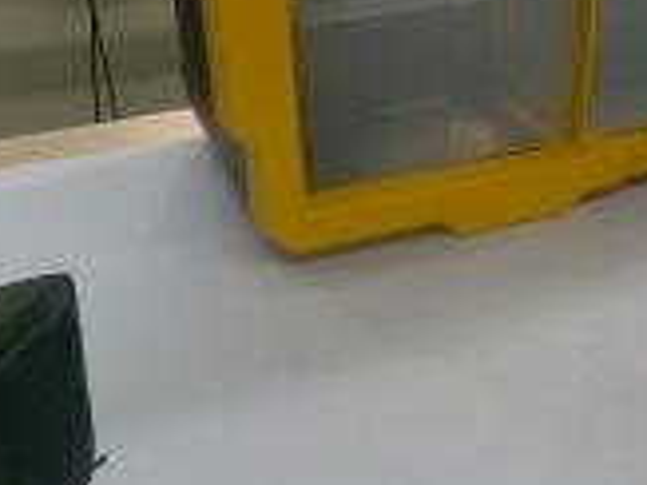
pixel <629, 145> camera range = 35.1 cm
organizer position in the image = <430, 196>
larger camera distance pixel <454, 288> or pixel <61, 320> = pixel <454, 288>
